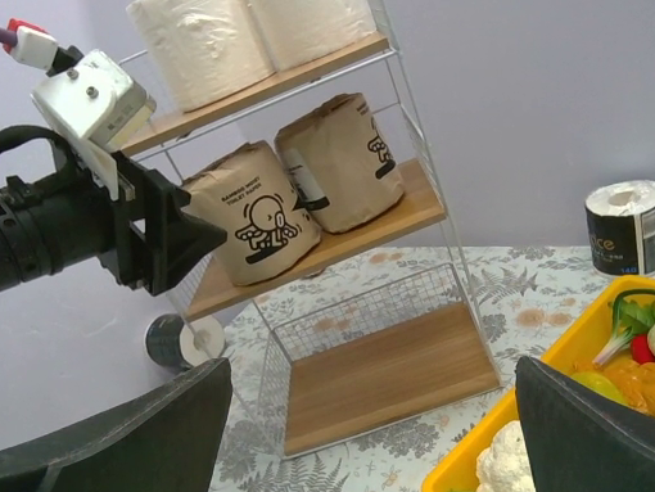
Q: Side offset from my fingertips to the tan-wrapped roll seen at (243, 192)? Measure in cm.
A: left: 12.4 cm
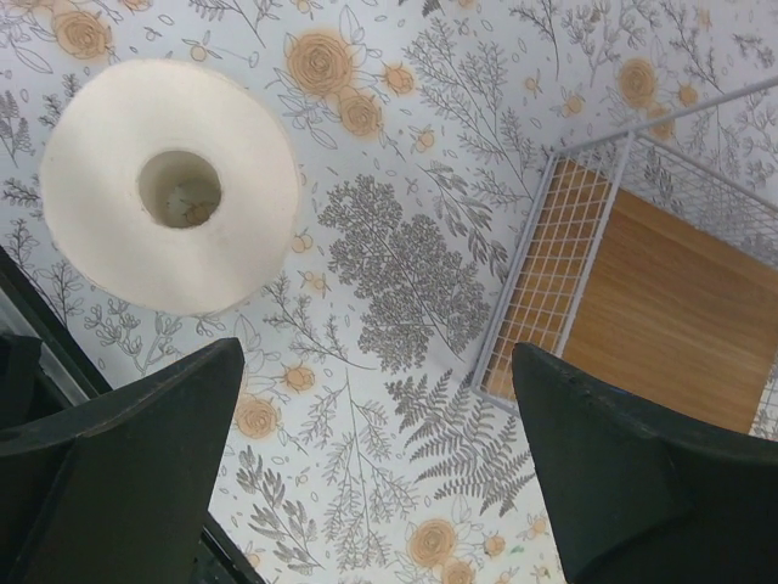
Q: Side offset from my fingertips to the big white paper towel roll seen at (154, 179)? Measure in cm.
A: left: 10.3 cm
